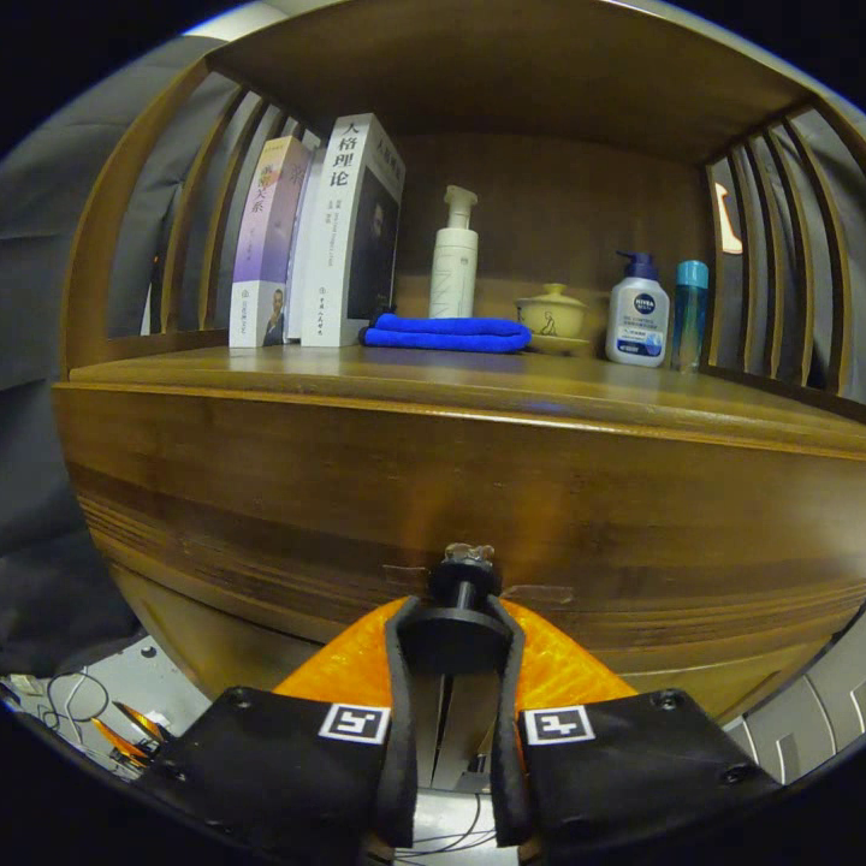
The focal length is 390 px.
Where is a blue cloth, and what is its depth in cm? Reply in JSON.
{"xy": [462, 334], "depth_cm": 31.4}
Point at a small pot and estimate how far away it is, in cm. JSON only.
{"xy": [547, 310], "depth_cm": 35.7}
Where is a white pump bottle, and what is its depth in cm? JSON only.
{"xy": [451, 284], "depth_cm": 34.7}
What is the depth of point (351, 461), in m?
0.136
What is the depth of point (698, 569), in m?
0.132
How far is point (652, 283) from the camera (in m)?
0.334
